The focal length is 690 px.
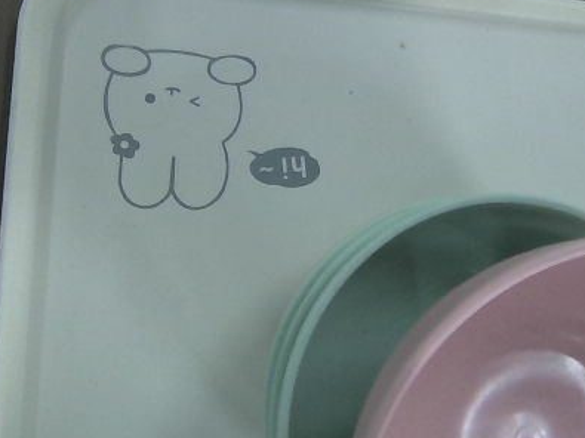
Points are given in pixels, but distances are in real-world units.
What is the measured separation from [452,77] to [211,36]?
0.103m

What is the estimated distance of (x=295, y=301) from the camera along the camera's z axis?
0.888 ft

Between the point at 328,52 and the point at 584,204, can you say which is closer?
the point at 328,52

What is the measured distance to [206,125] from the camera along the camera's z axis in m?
0.271

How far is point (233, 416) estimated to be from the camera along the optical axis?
10.80 inches

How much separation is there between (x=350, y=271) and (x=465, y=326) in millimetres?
41

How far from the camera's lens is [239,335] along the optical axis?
0.274m

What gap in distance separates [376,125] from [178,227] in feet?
0.299

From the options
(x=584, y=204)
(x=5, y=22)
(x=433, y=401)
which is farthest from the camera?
(x=584, y=204)

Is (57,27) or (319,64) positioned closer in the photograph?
(57,27)

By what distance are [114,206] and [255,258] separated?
5.8cm

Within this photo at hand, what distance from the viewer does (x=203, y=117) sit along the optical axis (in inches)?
10.64

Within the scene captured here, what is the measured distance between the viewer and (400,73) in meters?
0.285

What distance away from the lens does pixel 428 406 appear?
20.3 centimetres

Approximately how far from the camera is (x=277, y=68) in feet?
0.903

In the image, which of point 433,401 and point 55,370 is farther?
point 55,370

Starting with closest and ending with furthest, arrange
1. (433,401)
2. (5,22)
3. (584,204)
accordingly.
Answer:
1. (433,401)
2. (5,22)
3. (584,204)

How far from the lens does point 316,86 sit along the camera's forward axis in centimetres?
27.8

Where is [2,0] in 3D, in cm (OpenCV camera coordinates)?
(-10.9, -8.2, 25.6)

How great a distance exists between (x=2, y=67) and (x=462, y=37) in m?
0.186

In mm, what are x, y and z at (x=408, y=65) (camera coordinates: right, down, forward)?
(49, -64, 286)

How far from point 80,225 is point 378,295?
115 millimetres

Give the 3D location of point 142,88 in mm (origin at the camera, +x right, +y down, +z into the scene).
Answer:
(-58, -51, 266)
